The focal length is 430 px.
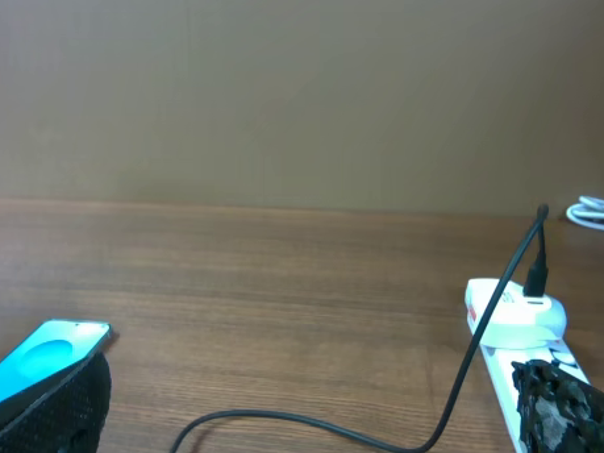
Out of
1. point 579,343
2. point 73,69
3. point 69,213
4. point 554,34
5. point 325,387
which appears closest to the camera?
point 325,387

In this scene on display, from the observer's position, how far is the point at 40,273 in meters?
0.489

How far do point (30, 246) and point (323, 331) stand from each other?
0.397m

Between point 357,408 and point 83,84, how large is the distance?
0.564m

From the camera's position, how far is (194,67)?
578 millimetres

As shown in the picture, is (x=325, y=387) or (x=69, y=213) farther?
(x=69, y=213)

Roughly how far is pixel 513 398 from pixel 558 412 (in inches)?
10.01

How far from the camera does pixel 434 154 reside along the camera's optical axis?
23.43 inches

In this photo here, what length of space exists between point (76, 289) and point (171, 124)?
269mm

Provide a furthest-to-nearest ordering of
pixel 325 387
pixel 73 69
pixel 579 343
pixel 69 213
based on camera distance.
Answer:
1. pixel 69 213
2. pixel 73 69
3. pixel 579 343
4. pixel 325 387

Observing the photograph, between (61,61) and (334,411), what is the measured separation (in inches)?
22.93

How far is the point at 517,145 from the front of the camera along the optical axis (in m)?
0.577

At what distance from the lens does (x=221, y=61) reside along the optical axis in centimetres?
57.1

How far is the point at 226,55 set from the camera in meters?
0.567

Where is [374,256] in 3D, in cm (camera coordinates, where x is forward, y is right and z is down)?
(52.2, 8.9, 3.6)

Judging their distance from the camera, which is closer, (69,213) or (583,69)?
(583,69)

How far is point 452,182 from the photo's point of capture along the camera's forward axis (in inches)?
24.04

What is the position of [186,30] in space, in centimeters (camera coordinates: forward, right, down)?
(55.8, -15.1, -25.6)

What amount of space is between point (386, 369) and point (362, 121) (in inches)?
13.88

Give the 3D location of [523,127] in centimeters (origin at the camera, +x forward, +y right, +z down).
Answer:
(56.5, 30.0, -13.5)

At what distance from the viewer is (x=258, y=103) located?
0.591 m

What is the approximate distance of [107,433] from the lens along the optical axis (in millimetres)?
299
